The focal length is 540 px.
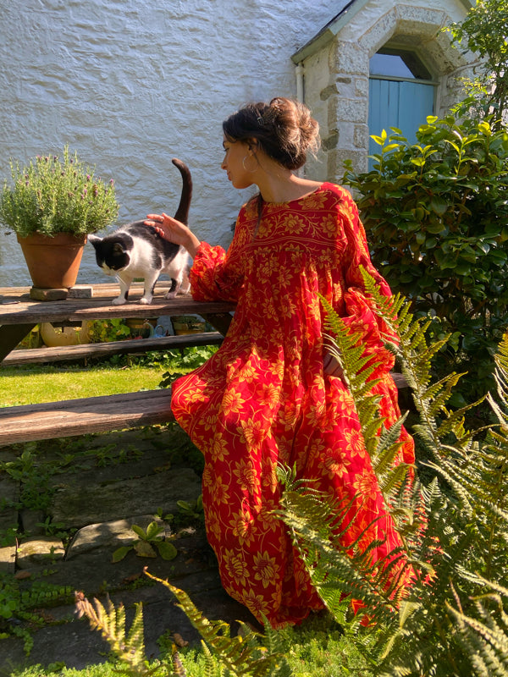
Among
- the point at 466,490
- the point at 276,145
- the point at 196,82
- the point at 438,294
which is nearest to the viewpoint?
the point at 466,490

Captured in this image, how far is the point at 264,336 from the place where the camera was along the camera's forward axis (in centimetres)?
215

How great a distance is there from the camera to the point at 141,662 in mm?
445

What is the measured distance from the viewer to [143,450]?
10.9 ft

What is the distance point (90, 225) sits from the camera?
93.0 inches

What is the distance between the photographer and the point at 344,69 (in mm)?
5422

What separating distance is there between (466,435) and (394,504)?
13 cm

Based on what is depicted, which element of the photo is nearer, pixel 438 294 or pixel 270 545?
pixel 270 545

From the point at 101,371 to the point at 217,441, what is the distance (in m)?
3.48

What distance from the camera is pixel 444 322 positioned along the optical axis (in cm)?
306

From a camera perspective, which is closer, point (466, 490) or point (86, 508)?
point (466, 490)

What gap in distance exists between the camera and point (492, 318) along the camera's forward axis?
10.2ft

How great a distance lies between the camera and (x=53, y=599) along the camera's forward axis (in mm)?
1938

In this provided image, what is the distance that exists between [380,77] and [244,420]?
5.79 m

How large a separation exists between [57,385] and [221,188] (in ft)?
9.26

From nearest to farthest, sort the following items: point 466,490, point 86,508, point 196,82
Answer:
point 466,490
point 86,508
point 196,82

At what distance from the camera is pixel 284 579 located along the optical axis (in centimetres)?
179

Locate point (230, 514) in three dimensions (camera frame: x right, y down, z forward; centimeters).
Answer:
(-8, 58, 177)

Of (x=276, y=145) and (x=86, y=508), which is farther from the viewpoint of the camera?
(x=86, y=508)

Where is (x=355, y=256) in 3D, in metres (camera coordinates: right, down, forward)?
(0.40, -0.32, 2.13)

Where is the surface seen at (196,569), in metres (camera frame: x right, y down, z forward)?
(-0.23, 0.92, 2.14)

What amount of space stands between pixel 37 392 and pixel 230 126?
3072 mm

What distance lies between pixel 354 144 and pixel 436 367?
3234 millimetres
